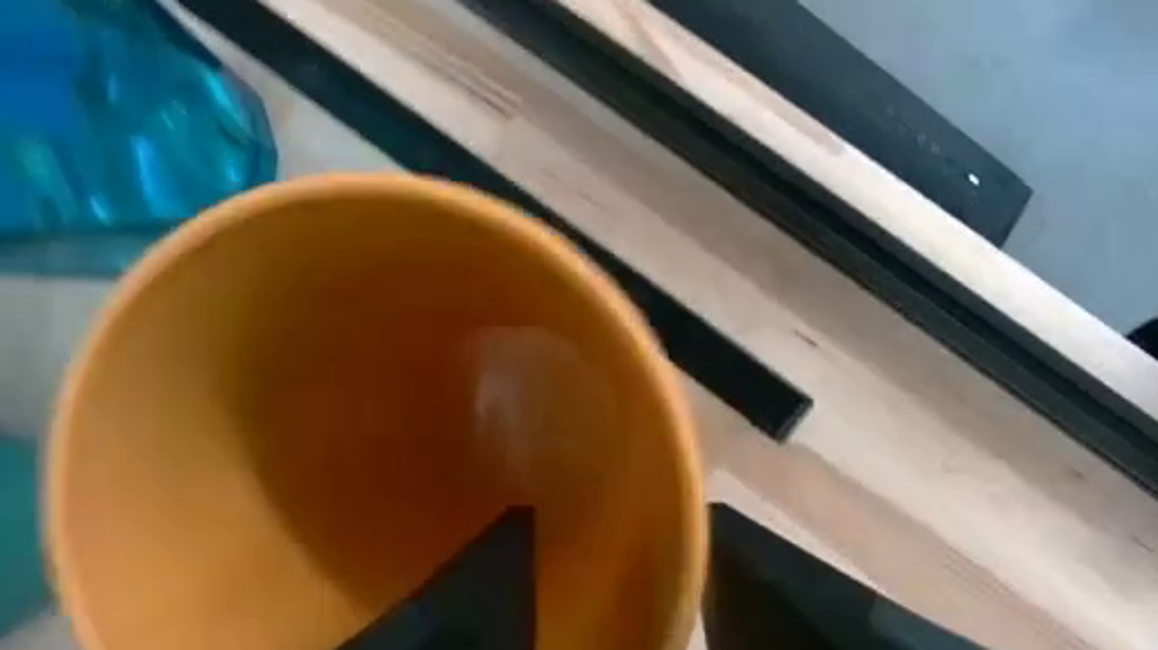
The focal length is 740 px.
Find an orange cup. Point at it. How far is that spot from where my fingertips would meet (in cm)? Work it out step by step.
Where the fingertips would meet: at (626, 533), depth ≈ 10.9 cm
Orange cup: at (368, 370), depth ≈ 13.4 cm
Ahead = object depth − fingertip depth = 13.4 − 10.9 = 2.5 cm
Right of the fingertips ≈ -4.5 cm
Down from the fingertips ≈ -2.5 cm
Total distance = √(ahead² + right² + down²) = √(2.5² + (-4.5)² + (-2.5)²) = 5.7 cm
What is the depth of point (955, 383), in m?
0.306
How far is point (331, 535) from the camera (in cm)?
13.2
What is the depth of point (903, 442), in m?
0.311
